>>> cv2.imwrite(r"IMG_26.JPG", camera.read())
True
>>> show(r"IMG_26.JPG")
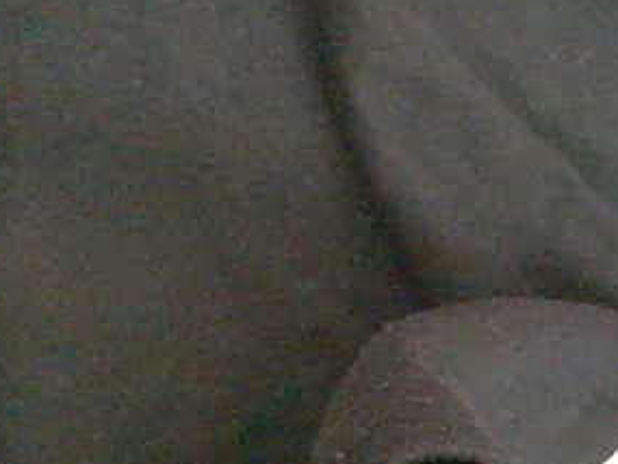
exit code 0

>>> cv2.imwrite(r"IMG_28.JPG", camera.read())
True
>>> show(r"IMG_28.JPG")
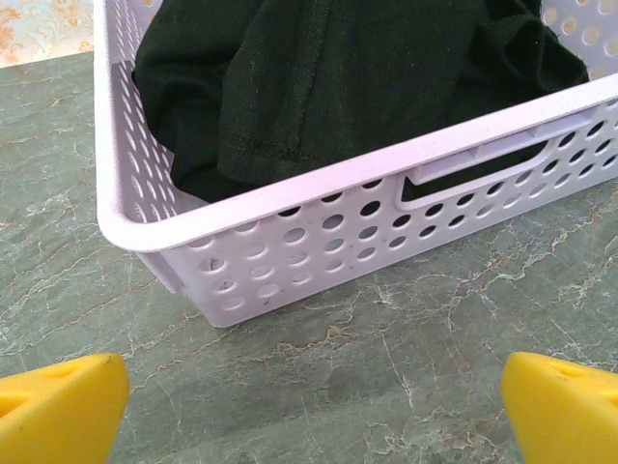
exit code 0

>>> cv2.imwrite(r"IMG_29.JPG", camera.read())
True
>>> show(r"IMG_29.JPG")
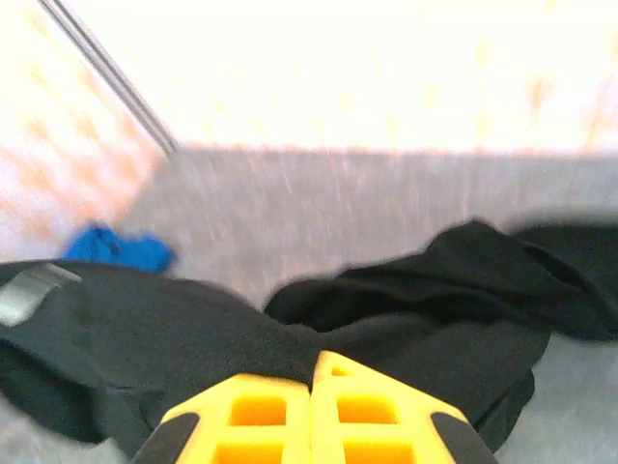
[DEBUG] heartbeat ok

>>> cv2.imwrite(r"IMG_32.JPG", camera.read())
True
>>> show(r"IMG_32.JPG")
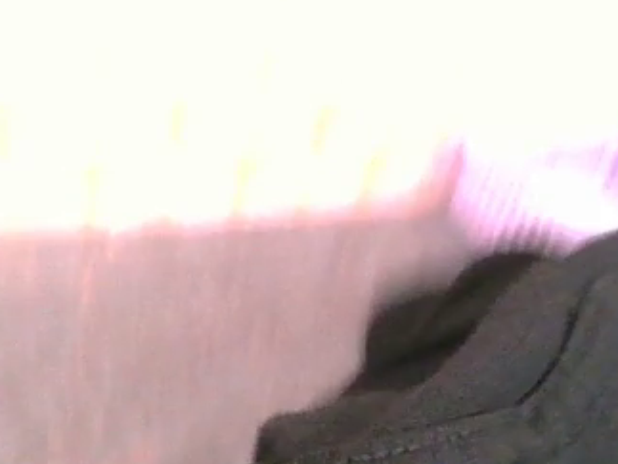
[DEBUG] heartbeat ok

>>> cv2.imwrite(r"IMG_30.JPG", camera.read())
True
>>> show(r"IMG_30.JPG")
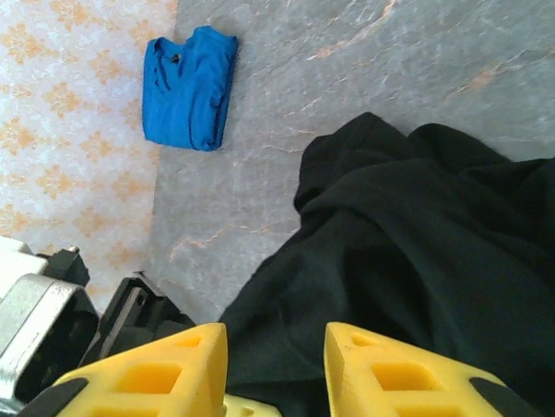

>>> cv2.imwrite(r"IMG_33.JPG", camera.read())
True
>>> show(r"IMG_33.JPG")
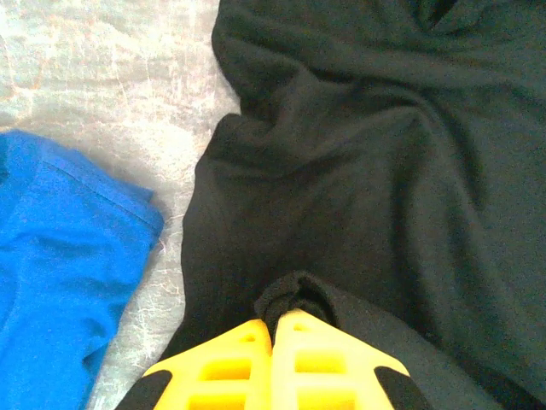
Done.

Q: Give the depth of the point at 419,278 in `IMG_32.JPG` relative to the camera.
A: about 70.6 centimeters
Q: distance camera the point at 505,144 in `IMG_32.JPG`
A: about 81.0 centimeters
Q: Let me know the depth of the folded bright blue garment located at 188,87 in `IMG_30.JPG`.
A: about 51.7 centimeters
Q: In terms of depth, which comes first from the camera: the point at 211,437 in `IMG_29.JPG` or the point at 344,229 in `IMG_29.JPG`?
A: the point at 211,437 in `IMG_29.JPG`
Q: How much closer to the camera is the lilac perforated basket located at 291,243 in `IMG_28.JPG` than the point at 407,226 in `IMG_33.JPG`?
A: 7.9 centimeters
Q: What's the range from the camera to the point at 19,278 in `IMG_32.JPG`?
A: about 58.6 centimeters
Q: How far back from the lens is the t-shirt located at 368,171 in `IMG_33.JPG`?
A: about 21.5 centimeters
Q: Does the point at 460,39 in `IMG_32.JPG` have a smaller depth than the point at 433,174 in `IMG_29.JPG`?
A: no
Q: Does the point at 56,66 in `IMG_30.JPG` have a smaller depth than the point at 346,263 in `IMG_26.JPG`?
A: no
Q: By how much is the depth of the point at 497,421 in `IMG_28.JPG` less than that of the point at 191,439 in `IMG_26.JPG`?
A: 11.1 centimeters
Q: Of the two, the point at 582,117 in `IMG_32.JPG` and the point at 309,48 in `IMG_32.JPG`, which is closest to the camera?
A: the point at 309,48 in `IMG_32.JPG`
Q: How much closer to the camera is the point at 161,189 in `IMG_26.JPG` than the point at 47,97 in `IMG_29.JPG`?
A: 43.9 centimeters
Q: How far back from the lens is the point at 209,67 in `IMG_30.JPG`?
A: about 48.0 centimeters
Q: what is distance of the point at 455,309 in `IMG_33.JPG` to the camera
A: about 21.7 centimeters
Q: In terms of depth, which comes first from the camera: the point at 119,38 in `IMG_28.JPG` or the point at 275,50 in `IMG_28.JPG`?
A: the point at 275,50 in `IMG_28.JPG`
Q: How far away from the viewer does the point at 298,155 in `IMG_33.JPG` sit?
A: about 17.9 centimeters
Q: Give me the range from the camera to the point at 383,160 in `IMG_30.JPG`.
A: about 25.7 centimeters
